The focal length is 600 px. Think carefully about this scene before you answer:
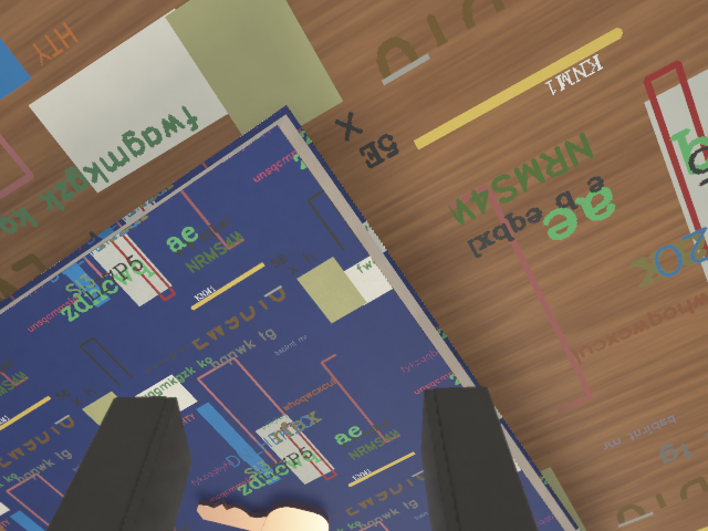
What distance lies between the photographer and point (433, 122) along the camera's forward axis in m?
0.176

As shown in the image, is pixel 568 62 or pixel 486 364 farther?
pixel 486 364

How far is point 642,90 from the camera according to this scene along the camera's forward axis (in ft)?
0.568

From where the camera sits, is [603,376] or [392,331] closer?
[392,331]

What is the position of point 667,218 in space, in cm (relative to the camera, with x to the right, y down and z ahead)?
(9.9, -1.5, 19.0)

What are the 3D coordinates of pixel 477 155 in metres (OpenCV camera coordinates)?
(0.037, -0.033, 0.181)

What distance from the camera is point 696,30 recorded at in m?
0.166

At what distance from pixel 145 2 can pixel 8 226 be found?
8.2 cm

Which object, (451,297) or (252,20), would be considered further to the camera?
(451,297)

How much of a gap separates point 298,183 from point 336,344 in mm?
50

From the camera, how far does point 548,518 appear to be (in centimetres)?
20.7

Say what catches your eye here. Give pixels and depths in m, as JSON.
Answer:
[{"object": "book", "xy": [239, 349], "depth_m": 0.176}, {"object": "key", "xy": [267, 520], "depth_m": 0.201}]

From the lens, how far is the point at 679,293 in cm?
20.2

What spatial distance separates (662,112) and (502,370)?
0.097 m

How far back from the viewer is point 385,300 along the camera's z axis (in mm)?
170

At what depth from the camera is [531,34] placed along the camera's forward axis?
0.166m

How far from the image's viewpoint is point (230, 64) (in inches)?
6.63

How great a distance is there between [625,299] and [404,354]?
81 millimetres
